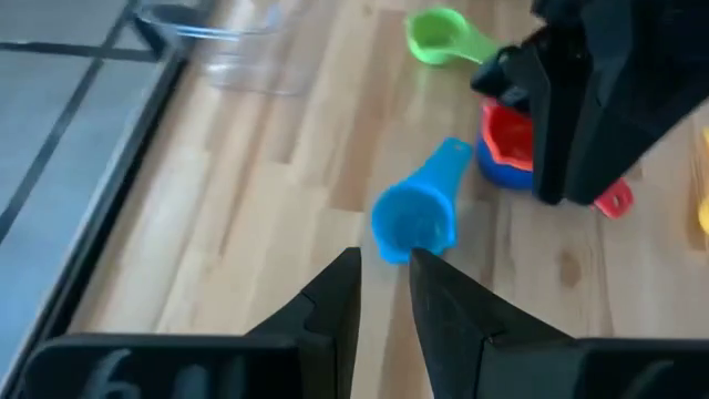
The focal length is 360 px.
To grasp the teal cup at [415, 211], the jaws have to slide right.
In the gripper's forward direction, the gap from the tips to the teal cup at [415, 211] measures 23.7 cm.
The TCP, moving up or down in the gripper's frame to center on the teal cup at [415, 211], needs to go 7.5 cm down.
